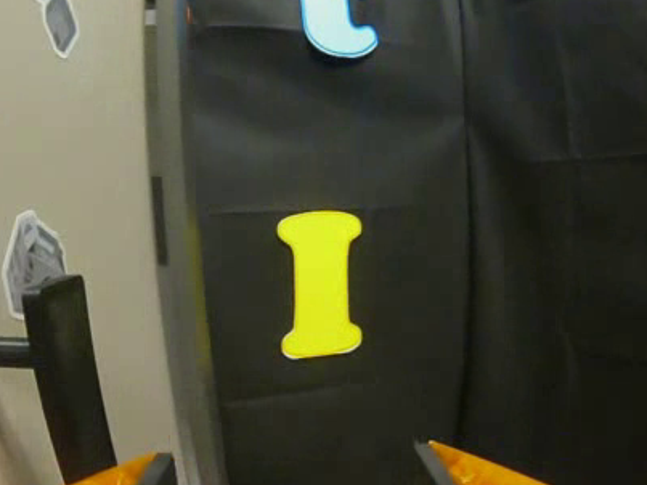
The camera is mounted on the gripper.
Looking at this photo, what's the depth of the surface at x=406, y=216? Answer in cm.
110.3
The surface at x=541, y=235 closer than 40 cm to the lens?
No.
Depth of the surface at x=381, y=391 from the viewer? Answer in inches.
43.7
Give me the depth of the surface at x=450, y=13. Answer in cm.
111.5
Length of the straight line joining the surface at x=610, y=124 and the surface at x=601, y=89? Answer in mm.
73
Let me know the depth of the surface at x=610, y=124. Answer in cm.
77.3
